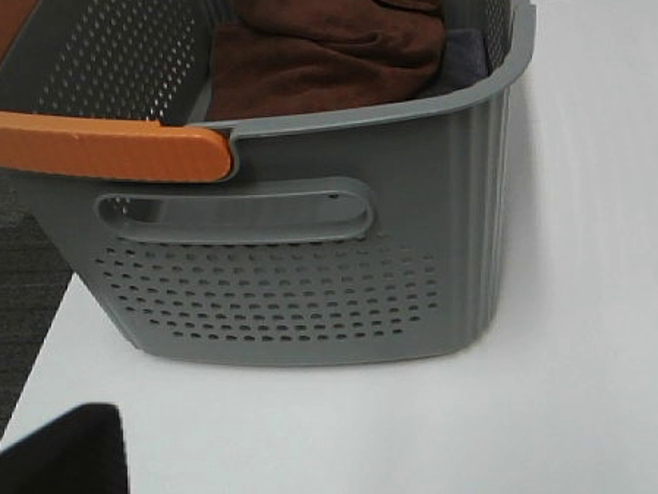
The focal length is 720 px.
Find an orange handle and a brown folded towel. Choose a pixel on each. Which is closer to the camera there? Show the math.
Orange handle: pixel (37, 120), depth ≈ 28.0 cm
Brown folded towel: pixel (327, 35), depth ≈ 53.3 cm
Comparison: 28.0 < 53.3
Closer: orange handle
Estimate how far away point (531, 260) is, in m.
0.471
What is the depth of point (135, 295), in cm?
37.6
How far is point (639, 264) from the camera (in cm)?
46.0
